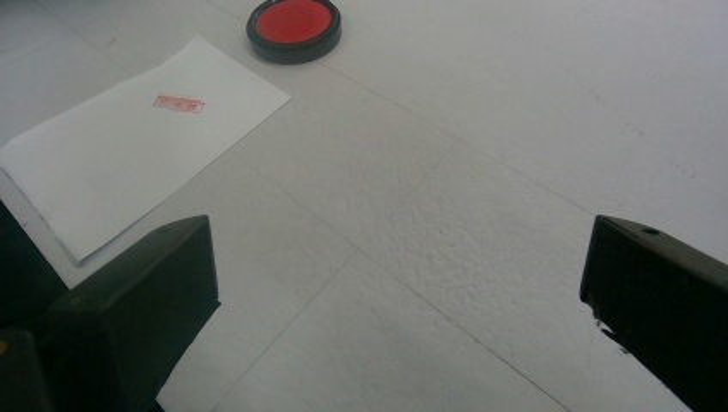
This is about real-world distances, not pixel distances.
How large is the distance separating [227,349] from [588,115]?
9.45 inches

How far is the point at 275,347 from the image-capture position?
0.166 m

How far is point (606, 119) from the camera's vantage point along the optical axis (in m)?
0.226

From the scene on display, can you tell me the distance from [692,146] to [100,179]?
344 millimetres

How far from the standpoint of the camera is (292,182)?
0.212 meters

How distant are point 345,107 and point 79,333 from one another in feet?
0.675

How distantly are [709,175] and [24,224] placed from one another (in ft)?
1.236

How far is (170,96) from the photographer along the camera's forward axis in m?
0.251

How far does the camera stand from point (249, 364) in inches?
6.43

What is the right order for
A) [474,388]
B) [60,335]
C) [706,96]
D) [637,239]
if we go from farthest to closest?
[706,96], [474,388], [637,239], [60,335]

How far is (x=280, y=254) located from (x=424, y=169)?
3.64 inches

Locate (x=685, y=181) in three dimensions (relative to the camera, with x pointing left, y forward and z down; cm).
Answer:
(-17.5, 20.1, -1.3)

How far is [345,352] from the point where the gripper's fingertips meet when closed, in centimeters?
8.0

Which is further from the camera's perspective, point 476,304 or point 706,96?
point 706,96

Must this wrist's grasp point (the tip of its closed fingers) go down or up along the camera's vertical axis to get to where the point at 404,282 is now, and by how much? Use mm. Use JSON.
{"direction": "down", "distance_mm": 30}

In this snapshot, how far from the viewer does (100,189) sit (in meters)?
0.214

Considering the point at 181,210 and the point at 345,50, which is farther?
the point at 345,50

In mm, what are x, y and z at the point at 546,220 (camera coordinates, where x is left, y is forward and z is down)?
(-95, 193, 8)

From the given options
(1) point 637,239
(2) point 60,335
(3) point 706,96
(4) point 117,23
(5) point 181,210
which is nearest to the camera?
(2) point 60,335

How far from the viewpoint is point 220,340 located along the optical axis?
0.554 ft

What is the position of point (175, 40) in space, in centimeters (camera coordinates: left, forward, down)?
(14.3, 28.3, -12.6)

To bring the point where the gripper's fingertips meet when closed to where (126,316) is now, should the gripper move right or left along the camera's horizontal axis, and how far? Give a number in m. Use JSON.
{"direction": "left", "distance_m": 0.047}

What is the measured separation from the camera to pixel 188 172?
0.218 metres

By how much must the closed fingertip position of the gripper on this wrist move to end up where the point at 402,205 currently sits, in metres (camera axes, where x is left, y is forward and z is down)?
(-0.012, 0.089, -0.007)

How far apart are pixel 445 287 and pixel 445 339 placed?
0.024m

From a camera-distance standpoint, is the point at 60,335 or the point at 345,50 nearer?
the point at 60,335

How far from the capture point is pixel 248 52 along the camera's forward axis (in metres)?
0.272
